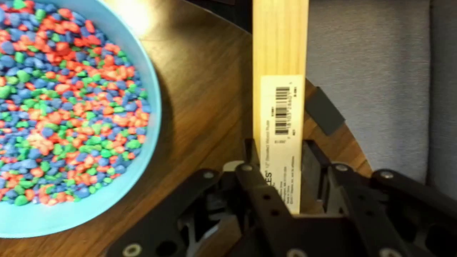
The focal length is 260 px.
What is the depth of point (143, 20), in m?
0.237
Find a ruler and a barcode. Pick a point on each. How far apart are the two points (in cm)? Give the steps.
Ruler: at (280, 15), depth ≈ 15.2 cm
Barcode: at (281, 127), depth ≈ 16.6 cm
Difference in the image plane ≈ 6.5 cm
Depth difference = 16.6 - 15.2 = 1.4 cm
Distance = sqrt(difference in the image plane^2 + depth difference^2) = sqrt(6.5^2 + 1.4^2) = 6.6 cm
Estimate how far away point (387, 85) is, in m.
1.021
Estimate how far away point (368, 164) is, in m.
0.309
